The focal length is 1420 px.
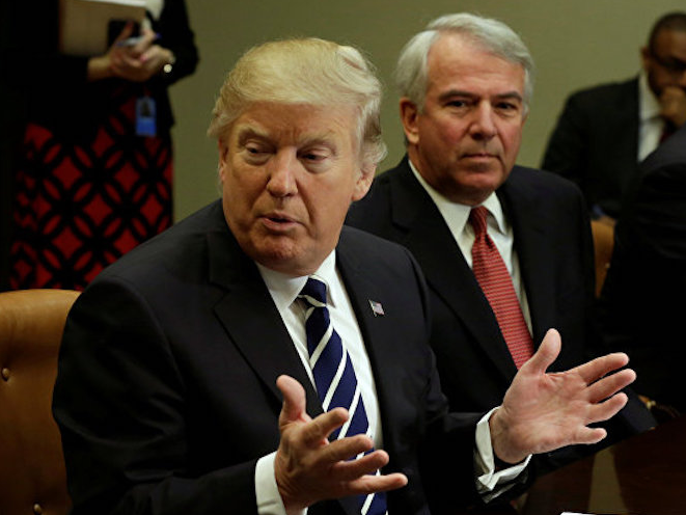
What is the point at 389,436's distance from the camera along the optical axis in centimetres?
223

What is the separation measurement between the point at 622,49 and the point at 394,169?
377cm

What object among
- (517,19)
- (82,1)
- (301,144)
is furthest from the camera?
(517,19)

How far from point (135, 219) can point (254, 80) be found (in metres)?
2.82

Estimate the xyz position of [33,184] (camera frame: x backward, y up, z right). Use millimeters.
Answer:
(-4640, 241, -1016)

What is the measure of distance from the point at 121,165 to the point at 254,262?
2.72m

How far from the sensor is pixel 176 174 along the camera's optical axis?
7.16 meters

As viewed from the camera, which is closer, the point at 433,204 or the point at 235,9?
the point at 433,204

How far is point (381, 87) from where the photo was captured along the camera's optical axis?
234cm

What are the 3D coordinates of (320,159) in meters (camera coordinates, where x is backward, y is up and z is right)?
(-2.20, 0.15, -0.04)

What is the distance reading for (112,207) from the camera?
4.83 m

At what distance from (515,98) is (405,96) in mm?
242

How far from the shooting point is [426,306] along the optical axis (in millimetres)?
2505

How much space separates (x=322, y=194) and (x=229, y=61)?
198 inches

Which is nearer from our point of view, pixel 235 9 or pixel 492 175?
pixel 492 175

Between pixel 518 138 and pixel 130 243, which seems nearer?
pixel 518 138

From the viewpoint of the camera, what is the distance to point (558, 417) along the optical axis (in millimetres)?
2172

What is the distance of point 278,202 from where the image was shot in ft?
6.99

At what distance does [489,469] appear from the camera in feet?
7.32

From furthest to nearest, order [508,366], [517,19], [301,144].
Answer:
[517,19] > [508,366] > [301,144]

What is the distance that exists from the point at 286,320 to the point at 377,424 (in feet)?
0.74

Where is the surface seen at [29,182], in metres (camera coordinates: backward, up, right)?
(-4.63, 0.25, -1.03)

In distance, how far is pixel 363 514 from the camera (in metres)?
2.17
